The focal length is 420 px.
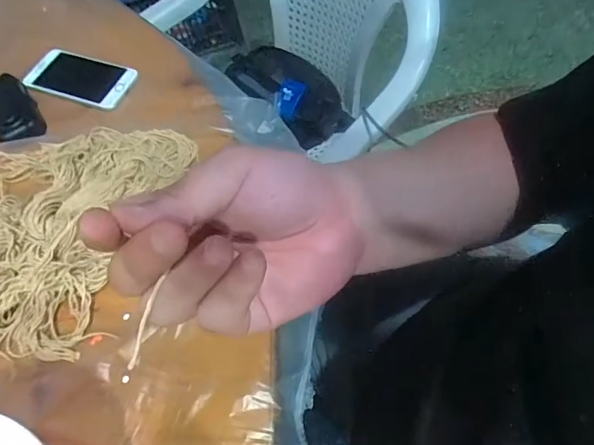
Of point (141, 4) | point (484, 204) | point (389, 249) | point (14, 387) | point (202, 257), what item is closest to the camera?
point (202, 257)

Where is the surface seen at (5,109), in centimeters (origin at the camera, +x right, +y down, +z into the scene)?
(-32.9, -12.8, 48.3)

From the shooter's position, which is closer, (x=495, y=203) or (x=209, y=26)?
(x=495, y=203)

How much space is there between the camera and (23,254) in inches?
14.66

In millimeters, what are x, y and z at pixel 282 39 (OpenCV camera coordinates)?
(-30, -387, 879)

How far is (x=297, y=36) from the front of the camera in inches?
33.87

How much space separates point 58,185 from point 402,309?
390 millimetres

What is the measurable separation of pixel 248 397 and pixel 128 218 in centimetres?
20.6

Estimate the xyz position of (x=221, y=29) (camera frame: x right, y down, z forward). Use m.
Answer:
(-0.261, -0.675, 1.462)

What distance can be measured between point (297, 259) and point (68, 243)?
0.262m

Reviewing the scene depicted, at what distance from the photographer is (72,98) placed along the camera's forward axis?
1.616ft

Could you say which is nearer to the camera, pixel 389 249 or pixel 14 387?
pixel 389 249

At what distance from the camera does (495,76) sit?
1639mm

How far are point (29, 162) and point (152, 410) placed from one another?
0.964 feet

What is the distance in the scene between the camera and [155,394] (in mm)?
342

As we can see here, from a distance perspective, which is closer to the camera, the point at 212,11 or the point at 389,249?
the point at 389,249

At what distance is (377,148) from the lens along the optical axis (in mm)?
636

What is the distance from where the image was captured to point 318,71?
35.36 inches

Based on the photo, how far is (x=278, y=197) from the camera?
208mm

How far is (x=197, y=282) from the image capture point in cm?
17.9

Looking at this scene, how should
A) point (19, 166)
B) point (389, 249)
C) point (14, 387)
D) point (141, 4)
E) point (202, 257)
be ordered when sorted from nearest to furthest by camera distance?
point (202, 257) → point (389, 249) → point (14, 387) → point (19, 166) → point (141, 4)

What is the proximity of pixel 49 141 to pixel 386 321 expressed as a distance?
0.427 metres

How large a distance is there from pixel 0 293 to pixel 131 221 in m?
0.275
